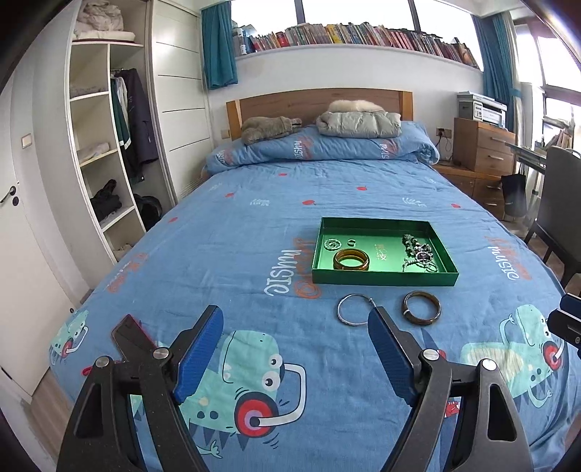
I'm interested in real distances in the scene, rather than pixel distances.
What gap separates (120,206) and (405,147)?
183.7cm

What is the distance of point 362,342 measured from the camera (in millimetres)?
312

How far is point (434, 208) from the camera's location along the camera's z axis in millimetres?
678

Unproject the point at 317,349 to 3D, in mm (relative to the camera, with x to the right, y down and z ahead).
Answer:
(33, 156, 317)

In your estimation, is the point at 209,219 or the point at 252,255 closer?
the point at 252,255

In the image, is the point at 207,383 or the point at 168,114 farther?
the point at 168,114

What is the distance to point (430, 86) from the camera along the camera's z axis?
1292 mm

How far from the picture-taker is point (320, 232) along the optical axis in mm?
530

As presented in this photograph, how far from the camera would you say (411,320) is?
32.0cm

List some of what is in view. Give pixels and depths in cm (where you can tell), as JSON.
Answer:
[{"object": "bed", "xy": [254, 225], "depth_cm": 66.8}, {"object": "amber bangle", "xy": [351, 260]}, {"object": "smaller plain ring", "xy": [351, 241]}, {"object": "thin silver bangle", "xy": [354, 309]}, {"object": "red-edged phone", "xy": [129, 334], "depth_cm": 35.0}, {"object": "small twisted silver ring", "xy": [331, 244]}]

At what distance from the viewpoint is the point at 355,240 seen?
0.536 metres

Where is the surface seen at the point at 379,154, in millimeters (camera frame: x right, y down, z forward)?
(525, -583, 1250)

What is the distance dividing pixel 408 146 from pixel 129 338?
1.612 metres

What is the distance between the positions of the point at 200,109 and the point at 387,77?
162.4 cm

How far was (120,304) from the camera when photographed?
42.9 centimetres

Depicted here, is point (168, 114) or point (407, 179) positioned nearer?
point (407, 179)

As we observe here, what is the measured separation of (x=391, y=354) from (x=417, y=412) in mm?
38

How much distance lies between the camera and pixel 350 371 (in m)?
0.278
